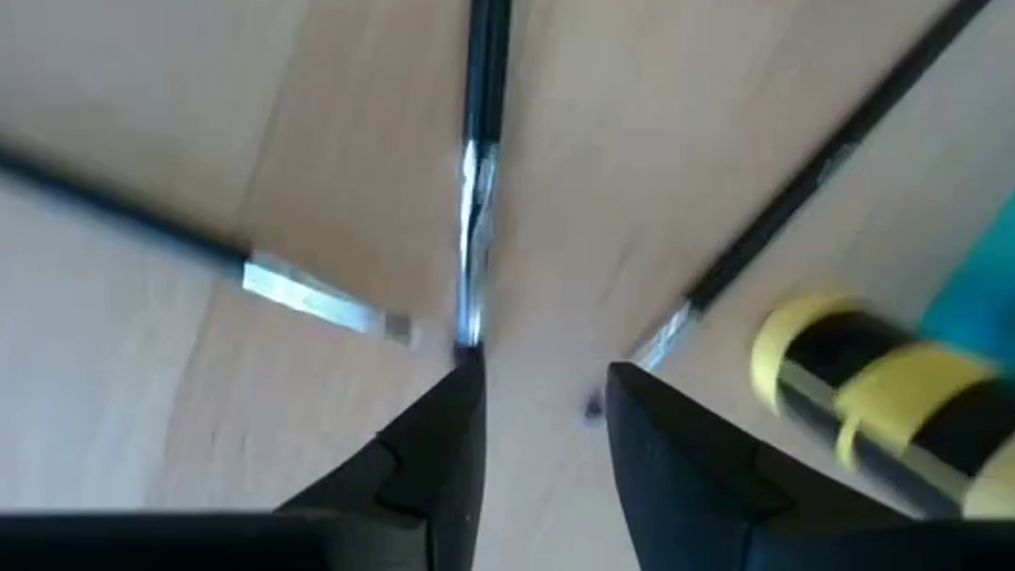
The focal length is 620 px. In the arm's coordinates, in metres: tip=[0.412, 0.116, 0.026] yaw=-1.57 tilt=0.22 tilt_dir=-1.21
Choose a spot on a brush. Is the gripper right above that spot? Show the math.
Brush: at (477, 157)
Where the gripper would land: (509, 319)
Offset right in the picture ≈ -0.009 m
Offset up in the picture ≈ 0.038 m
Picture right, in the arm's axes = (cos(yaw), sin(yaw)) = (cos(-1.57), sin(-1.57)) = (0.001, -1.000)
Picture up, in the arm's axes = (-sin(yaw), cos(yaw)) = (1.000, 0.001)
Move = offset right × picture right + offset up × picture up = -0.009 × (0.001, -1.000) + 0.038 × (1.000, 0.001) = (0.038, 0.009) m
New position = tip + move = (0.412, 0.116) + (0.038, 0.009) = (0.450, 0.125) m
Distance to move = √(0.038² + 0.009²) = 0.039 m
Lined up (within 0.02 m)? 0.039 ≥ 0.02, so no
